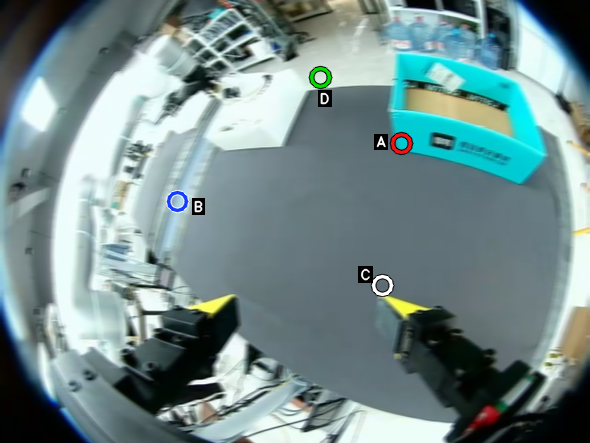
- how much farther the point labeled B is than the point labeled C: 766 millimetres
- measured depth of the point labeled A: 422 millimetres
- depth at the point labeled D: 1921 millimetres
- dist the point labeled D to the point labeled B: 2096 millimetres
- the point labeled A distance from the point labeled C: 360 millimetres
